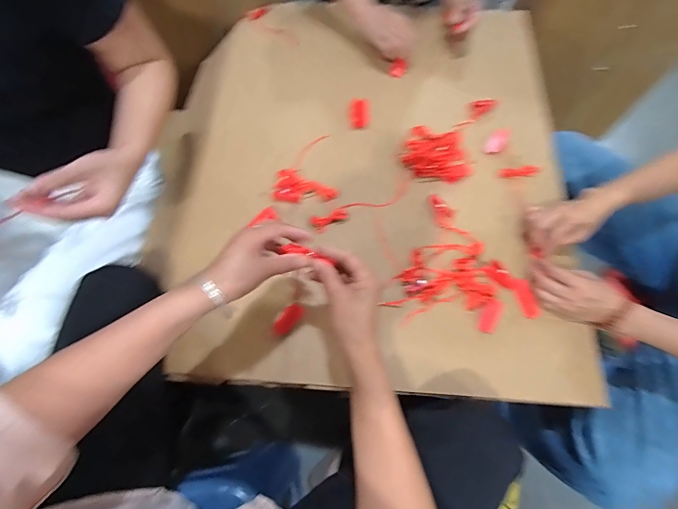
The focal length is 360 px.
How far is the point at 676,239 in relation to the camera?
63.5 centimetres

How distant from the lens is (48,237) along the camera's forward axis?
602 millimetres

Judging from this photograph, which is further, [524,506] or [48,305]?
[524,506]

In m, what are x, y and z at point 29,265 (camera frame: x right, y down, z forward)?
(-0.475, 0.017, 0.548)

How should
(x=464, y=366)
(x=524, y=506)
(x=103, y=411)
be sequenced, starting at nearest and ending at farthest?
1. (x=103, y=411)
2. (x=464, y=366)
3. (x=524, y=506)

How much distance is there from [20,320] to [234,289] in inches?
14.03

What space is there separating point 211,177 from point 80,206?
9.64 inches

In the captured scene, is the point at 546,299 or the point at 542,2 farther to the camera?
the point at 542,2

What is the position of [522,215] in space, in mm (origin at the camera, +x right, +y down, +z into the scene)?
(309, -65, 601)

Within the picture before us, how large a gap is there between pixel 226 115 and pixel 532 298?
613mm

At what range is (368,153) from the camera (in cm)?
64.2

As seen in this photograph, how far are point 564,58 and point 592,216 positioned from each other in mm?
587

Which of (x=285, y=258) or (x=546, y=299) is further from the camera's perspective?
(x=546, y=299)

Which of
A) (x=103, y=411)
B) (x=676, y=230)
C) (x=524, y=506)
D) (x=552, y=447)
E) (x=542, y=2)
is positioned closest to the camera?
(x=103, y=411)

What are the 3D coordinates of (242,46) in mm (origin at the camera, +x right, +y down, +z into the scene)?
(-201, -433, 743)

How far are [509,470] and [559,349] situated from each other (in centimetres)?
20.7

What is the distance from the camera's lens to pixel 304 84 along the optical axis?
0.700 meters

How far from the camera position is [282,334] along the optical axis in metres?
0.518

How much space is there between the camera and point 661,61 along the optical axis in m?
0.807

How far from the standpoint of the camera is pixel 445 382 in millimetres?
496

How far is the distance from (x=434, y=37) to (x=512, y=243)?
1.629 feet

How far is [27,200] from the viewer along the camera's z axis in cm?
38.2

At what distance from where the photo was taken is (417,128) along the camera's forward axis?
2.173 feet
